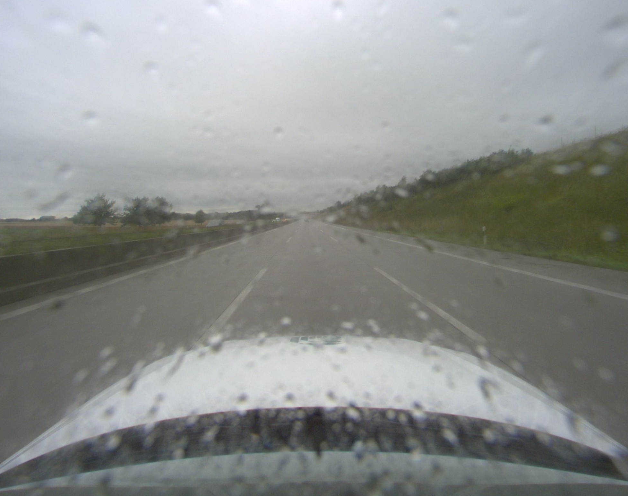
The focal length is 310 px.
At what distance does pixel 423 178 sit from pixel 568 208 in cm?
5002

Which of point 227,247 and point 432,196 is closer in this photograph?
point 227,247

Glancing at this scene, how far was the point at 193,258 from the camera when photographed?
12848 mm

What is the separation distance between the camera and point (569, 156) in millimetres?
29298

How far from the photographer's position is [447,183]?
182 feet

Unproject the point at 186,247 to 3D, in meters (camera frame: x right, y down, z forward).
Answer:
(-6.13, -0.05, 14.99)

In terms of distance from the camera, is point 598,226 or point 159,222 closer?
point 598,226

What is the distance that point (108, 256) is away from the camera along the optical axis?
29.8 feet

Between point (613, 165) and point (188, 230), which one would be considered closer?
point (188, 230)

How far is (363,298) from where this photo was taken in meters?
6.11

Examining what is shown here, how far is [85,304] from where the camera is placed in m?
5.98

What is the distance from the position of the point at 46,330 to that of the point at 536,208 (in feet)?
84.7

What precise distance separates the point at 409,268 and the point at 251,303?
5305 mm

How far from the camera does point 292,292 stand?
6671mm

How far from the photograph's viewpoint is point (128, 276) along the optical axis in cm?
894

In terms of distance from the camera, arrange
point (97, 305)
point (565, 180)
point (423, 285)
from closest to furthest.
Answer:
1. point (97, 305)
2. point (423, 285)
3. point (565, 180)

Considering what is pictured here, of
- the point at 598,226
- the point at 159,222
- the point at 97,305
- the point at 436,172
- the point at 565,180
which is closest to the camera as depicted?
the point at 97,305

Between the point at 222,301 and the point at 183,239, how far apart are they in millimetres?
9710

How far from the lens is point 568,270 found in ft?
29.2

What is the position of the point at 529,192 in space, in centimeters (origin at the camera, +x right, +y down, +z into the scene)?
(1691, -435, 2423)

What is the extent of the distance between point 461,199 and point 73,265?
3894cm

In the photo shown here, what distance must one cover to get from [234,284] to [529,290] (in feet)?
21.2

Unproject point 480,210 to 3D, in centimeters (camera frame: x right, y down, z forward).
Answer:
(1524, -347, 2843)
